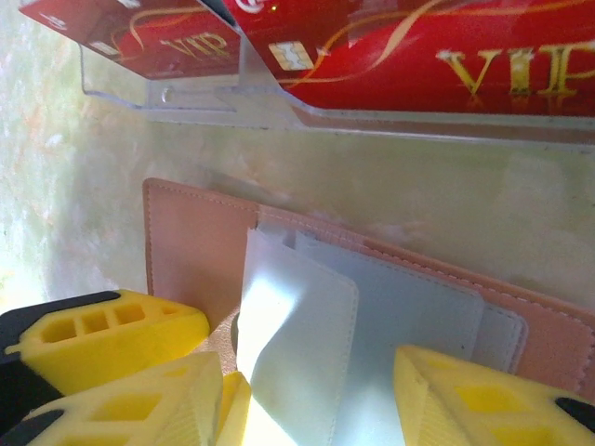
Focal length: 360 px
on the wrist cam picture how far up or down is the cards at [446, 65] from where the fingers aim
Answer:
7.1 centimeters up relative to the gripper axis.
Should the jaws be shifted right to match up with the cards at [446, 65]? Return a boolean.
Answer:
True
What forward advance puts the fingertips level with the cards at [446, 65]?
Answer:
1.2 centimeters forward.
